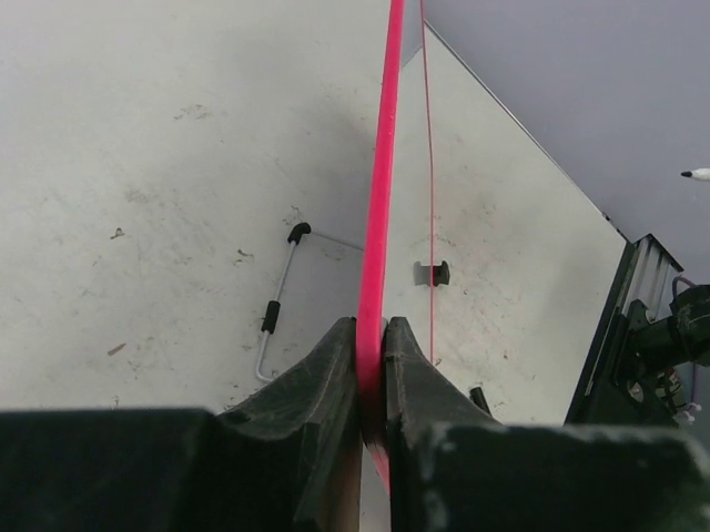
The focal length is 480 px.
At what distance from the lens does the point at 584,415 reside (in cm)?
53.0

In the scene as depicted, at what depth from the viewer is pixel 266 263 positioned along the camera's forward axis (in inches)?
16.68

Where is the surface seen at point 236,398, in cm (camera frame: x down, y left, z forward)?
(9.6, 8.5, 35.3)

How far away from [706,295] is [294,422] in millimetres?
650

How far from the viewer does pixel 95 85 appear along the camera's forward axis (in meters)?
0.429

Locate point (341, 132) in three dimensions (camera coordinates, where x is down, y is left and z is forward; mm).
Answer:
(-155, 15, 562)

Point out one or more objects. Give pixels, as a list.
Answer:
- bent wire stand (271, 317)

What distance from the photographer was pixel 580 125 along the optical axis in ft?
2.708

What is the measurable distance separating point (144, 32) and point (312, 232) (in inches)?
10.20

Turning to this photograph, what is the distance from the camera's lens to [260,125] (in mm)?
503

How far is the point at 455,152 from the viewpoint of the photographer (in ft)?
2.176

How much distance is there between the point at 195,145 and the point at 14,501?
452 millimetres

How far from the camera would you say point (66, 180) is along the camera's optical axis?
0.374 m

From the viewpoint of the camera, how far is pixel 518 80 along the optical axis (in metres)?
0.850

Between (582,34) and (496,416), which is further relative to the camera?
(582,34)

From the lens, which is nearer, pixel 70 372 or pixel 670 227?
pixel 70 372

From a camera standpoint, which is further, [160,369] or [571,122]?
[571,122]

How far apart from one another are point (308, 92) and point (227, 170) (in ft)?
0.573
